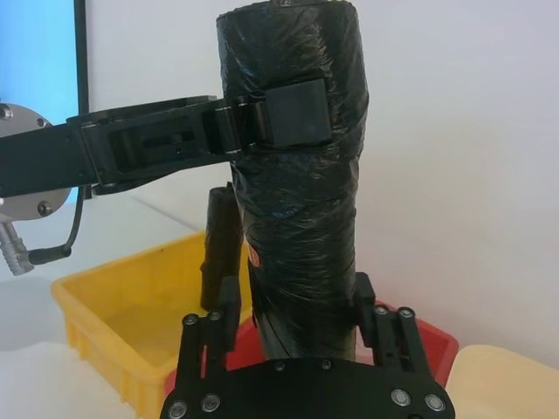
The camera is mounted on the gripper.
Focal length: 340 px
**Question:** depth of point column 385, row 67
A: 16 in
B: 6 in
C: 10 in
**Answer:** A

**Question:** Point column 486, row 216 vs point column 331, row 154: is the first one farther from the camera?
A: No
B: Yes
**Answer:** B

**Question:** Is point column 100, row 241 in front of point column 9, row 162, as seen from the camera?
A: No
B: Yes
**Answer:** A

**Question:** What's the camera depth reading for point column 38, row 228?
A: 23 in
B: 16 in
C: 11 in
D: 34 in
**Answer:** A

